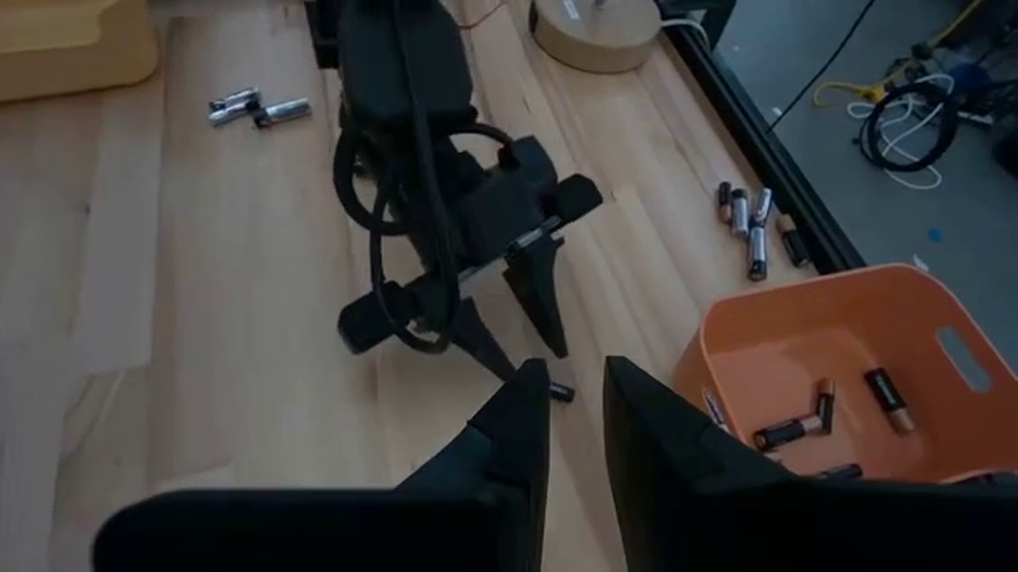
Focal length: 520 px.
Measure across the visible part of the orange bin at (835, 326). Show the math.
Real size ≈ 13.6 cm
Opposite edges: (845, 274), (845, 463)
Size in the image = 463 - 274 = 189 px
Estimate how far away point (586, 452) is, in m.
0.35
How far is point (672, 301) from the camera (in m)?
0.42
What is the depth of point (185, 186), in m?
0.41
